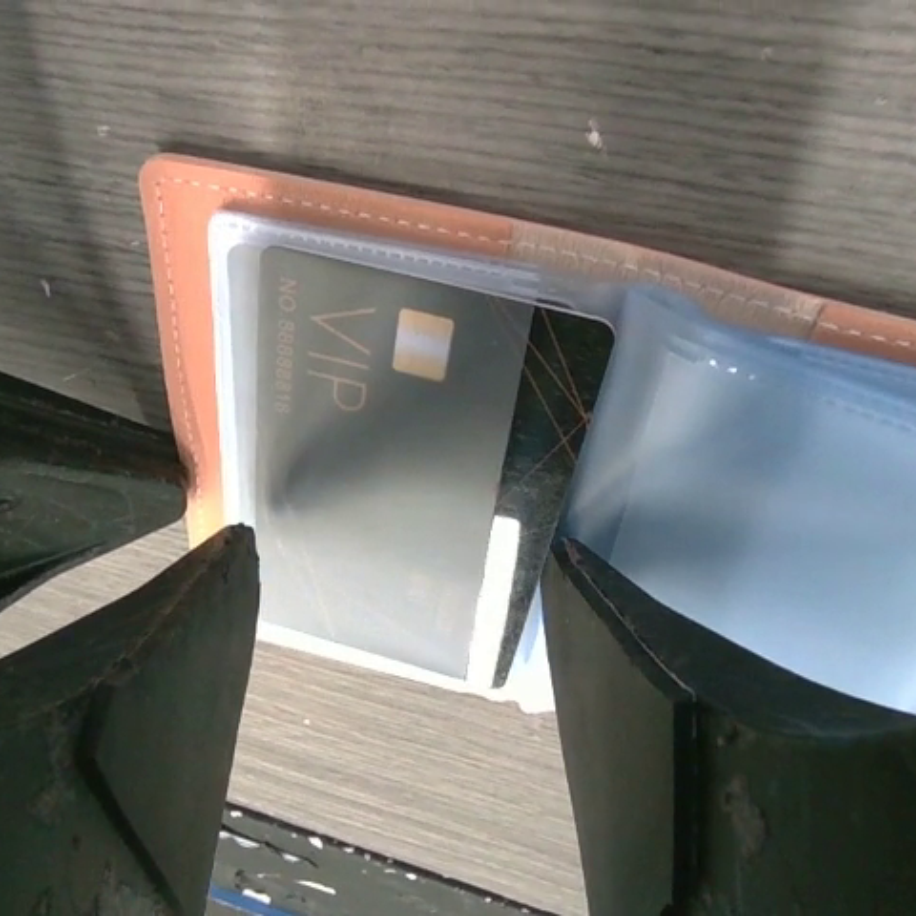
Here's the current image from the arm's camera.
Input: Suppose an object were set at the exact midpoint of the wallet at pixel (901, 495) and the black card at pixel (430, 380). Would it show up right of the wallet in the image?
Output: No.
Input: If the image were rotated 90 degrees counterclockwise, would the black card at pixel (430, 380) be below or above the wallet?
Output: Below.
